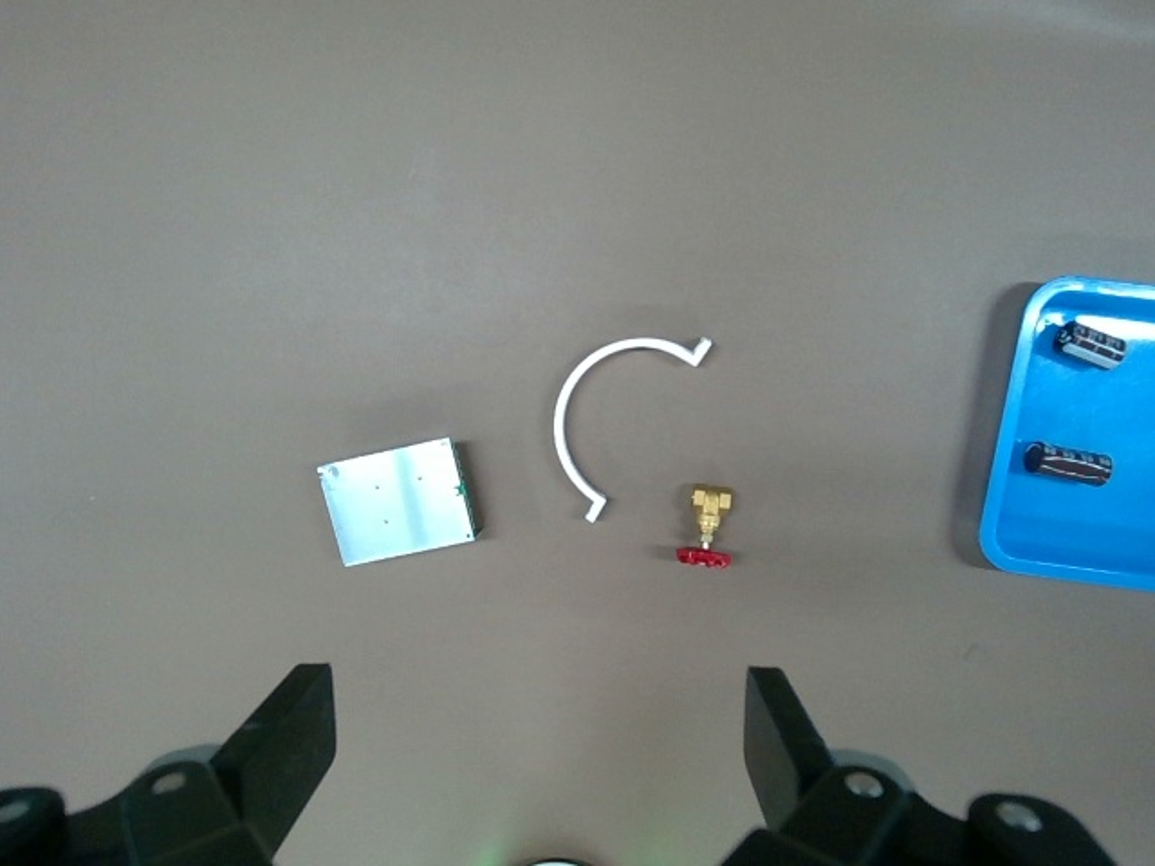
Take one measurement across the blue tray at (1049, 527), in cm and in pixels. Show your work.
Real size ≈ 26.6 cm
Edges: (1067, 276), (1067, 578)
Size in pixels = 578 − 276 = 302 px
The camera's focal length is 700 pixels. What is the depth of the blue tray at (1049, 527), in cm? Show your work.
Depth = focal length × real size / size in pixels = 700 × 26.6 / 302 = 61.7 cm
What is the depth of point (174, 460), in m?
0.698
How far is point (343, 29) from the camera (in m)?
0.634
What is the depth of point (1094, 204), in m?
0.614
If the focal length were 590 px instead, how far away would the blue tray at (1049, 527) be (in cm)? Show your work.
Depth = focal length × real size / size in pixels = 590 × 26.6 / 302 = 52.0 cm
